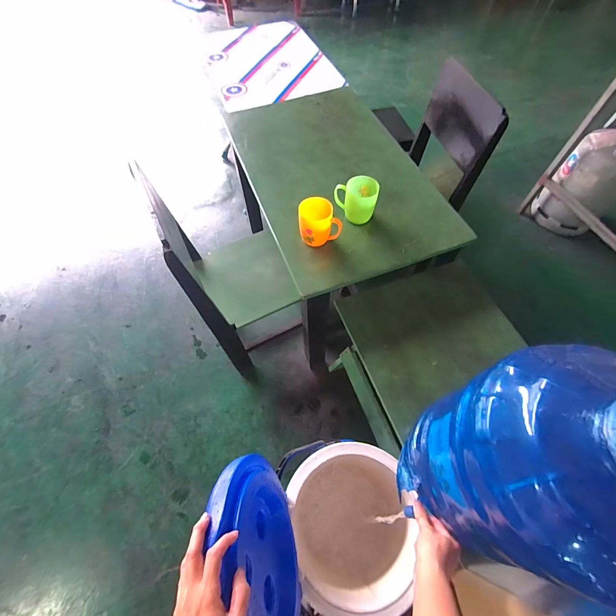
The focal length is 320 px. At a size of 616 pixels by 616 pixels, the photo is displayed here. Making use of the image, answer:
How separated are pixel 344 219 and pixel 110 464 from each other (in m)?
1.148

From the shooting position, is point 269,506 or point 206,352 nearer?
point 269,506

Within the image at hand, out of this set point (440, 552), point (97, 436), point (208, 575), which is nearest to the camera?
point (208, 575)

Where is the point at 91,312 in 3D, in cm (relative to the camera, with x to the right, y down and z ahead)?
(-97.3, 2.0, 142.0)

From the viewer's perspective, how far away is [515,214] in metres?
1.762

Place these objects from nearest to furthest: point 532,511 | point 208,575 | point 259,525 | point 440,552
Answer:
point 532,511
point 208,575
point 440,552
point 259,525

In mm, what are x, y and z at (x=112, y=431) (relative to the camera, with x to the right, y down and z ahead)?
(-715, 451, 1155)

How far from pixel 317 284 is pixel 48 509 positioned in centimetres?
117.2

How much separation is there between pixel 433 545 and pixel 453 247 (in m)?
0.654

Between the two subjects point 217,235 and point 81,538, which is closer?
point 81,538

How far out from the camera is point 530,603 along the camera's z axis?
25.52 inches

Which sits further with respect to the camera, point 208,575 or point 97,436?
point 97,436

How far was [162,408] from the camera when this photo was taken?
1219 mm

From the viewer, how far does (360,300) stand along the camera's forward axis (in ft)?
2.679

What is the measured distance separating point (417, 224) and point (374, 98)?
2012 millimetres

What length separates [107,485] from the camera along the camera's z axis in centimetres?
107.7

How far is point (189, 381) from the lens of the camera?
4.146 ft

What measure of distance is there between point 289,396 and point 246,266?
531 mm

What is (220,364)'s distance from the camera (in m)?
1.286

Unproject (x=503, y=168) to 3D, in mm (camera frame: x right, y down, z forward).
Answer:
(1081, -771, 1751)

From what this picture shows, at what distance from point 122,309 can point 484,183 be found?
2.056 m

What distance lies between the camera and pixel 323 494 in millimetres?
872

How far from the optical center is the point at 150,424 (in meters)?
1.193
